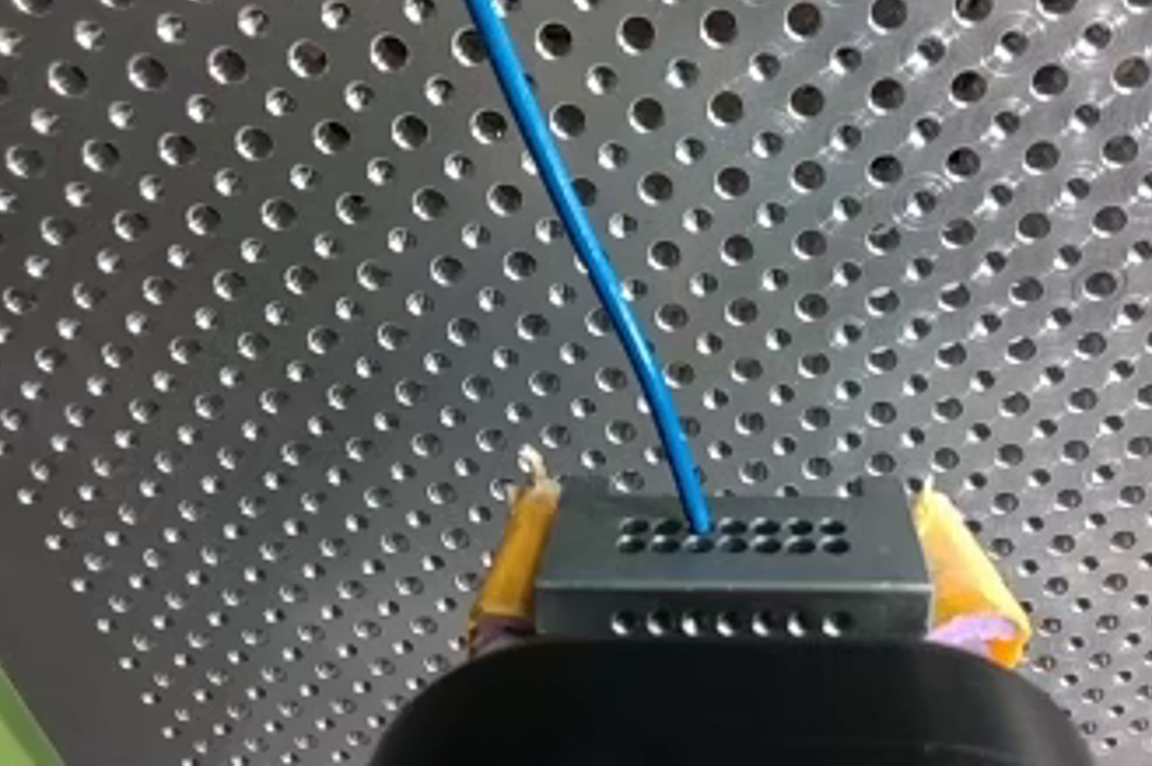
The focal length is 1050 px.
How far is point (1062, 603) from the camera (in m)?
0.37
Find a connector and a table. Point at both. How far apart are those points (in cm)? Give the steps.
Connector: at (726, 540), depth ≈ 11.1 cm
Table: at (1111, 190), depth ≈ 28.0 cm
Offset across the image ≈ 12.3 cm
Depth offset = 28.0 - 11.1 = 16.9 cm
Straight-line distance = √(offset across the image² + depth offset²) = √(12.3² + 16.9²) = 20.9 cm
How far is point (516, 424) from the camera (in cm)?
32.4
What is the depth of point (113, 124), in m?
0.27
